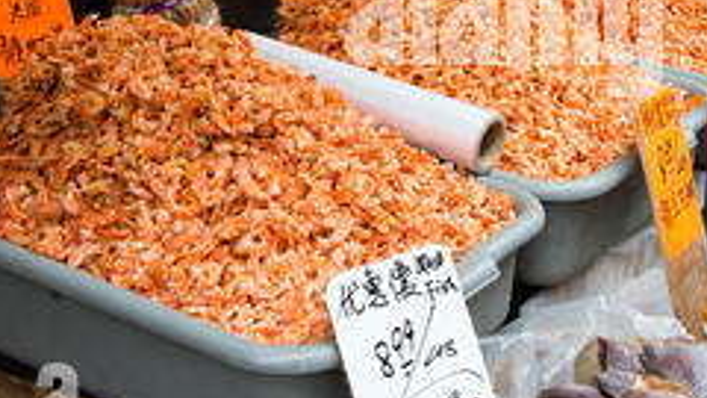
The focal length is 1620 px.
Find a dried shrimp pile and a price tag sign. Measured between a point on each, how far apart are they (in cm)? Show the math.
Dried shrimp pile: pixel (204, 178), depth ≈ 154.2 cm
Price tag sign: pixel (676, 207), depth ≈ 166.4 cm
Gap across the image ≈ 46.4 cm
Depth gap = 166.4 - 154.2 = 12.2 cm
Distance = sqrt(gap across the image^2 + depth gap^2) = sqrt(46.4^2 + 12.2^2) = 48.0 cm
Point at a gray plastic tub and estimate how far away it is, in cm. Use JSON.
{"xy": [151, 334], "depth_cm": 140.4}
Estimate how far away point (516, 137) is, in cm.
174.0
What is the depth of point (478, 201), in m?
1.604
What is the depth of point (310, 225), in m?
1.522
